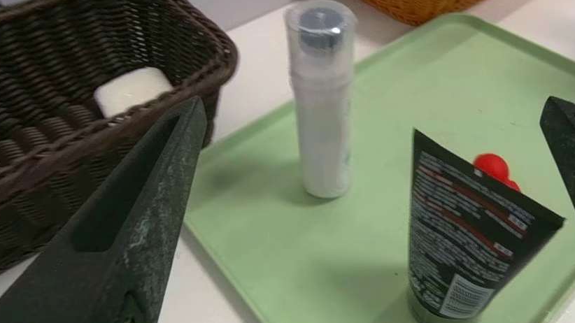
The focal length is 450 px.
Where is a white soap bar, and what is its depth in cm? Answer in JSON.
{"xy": [142, 84], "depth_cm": 39.4}
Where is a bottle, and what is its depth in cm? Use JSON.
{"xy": [319, 19], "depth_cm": 25.2}
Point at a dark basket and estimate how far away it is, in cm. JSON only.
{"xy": [8, 147], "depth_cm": 38.8}
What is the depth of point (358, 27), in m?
0.525
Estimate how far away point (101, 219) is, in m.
0.080
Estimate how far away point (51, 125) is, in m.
0.406
